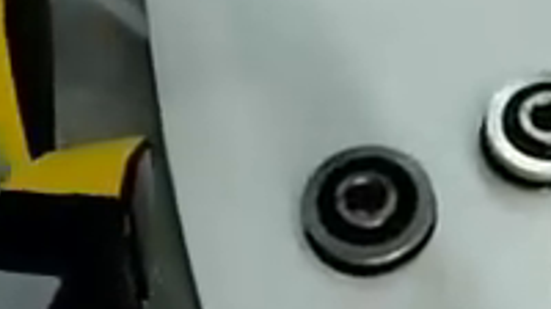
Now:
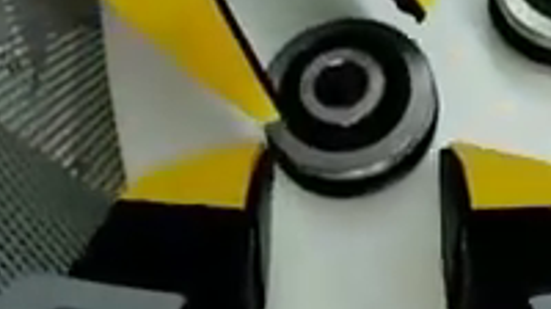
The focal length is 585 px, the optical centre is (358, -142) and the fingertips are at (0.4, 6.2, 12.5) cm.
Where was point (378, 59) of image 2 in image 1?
[394, 180]
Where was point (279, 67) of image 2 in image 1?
[318, 180]
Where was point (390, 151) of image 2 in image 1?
[399, 246]
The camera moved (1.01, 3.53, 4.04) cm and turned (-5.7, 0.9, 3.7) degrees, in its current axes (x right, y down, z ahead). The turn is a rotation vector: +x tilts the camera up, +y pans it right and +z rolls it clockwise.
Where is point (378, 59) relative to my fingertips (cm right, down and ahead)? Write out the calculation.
In image 1: (394, 180)
Lens distortion: too large to triangulate
Depth by eye ≈ 13.2 cm
Right of the camera ≈ 0.5 cm
Down from the camera ≈ 4.7 cm
Offset = (right, down, depth) - fingertips = (0.5, 4.7, 13.2) - (0.4, 6.2, 12.5) = (0.1, -1.5, 0.7) cm
Between the fingers? maybe
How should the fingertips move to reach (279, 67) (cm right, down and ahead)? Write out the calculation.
In image 1: (318, 180)
Lens distortion: significant, but it mostly cancels in the depth
With the camera's turn undone = (318, 180) rotated by (5.7, -0.9, -3.7) degrees = (329, 110)
Disparity in x = 329 - 279 = 50 px
Pixels from centre = 329 - 358 = -29 px
Depth = (focal length · move right - pixels from centre · move ahead) / disparity = (585 · 1.01 - (-29) · 4.04) / 50 = (590.85 - (-117.16)) / 50 = 708.01 / 50 = 14.2 cm
Right of the camera ≈ -2.0 cm
Down from the camera ≈ 5.3 cm
Offset = (right, down, depth) - fingertips = (-2.0, 5.3, 14.2) - (0.4, 6.2, 12.5) = (-2.4, -0.9, 1.7) cm
Between the fingers? no
